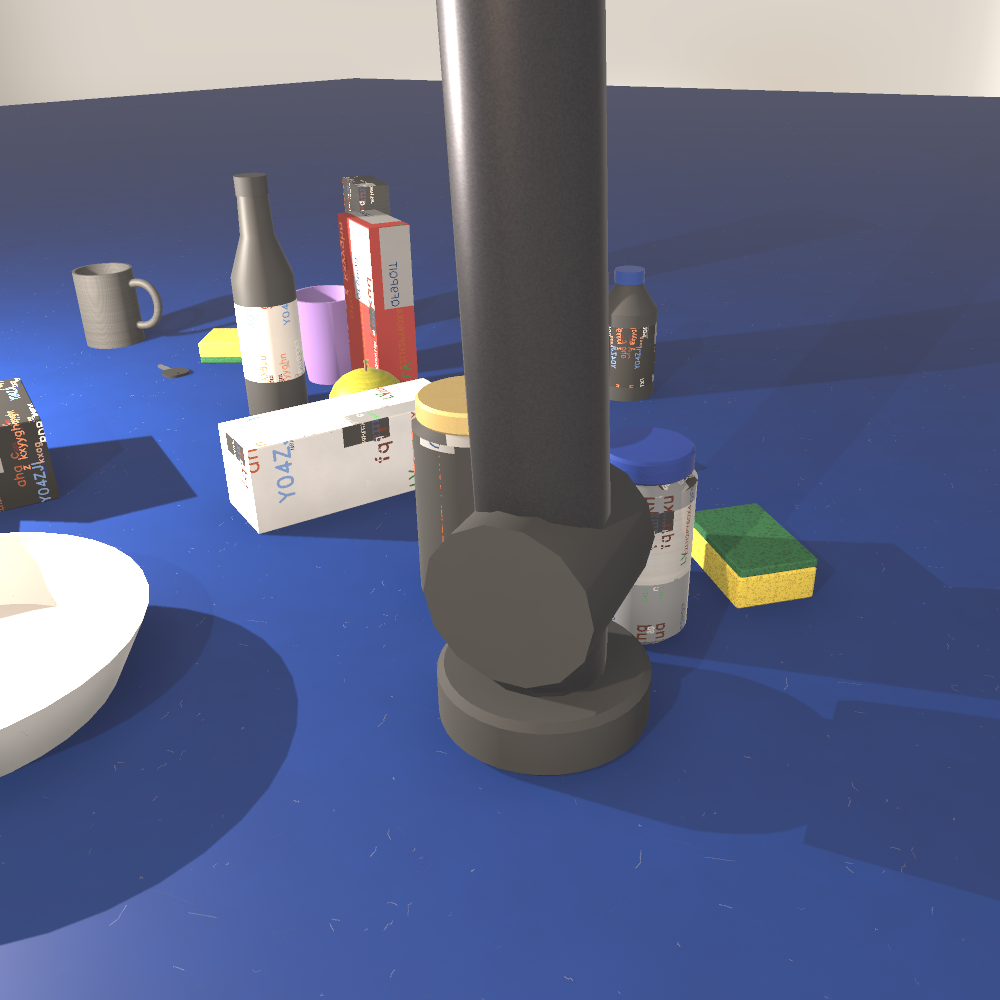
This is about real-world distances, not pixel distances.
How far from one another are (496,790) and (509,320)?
24.1 centimetres

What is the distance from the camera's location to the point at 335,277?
150.6cm

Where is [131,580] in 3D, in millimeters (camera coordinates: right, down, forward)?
(-236, 52, 624)

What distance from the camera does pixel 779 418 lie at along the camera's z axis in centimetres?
95.4

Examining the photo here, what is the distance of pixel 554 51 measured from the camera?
1.257 ft

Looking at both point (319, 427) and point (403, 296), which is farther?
point (403, 296)

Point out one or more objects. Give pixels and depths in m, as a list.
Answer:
- bottle (265, 305): 0.920 m
- key (173, 371): 1.104 m

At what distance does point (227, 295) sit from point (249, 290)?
1.770 ft

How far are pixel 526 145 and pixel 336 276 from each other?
3.821ft

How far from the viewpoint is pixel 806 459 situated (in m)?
0.866

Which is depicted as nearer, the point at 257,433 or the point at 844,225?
the point at 257,433

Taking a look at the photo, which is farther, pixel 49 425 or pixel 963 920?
pixel 49 425

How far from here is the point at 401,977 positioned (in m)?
0.406

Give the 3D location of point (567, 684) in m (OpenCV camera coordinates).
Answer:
(0.036, 0.097, 0.514)

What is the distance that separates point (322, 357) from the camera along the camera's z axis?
1.047m

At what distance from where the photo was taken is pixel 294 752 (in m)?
0.531

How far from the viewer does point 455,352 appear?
115.9 cm

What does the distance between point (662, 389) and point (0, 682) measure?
69.0cm
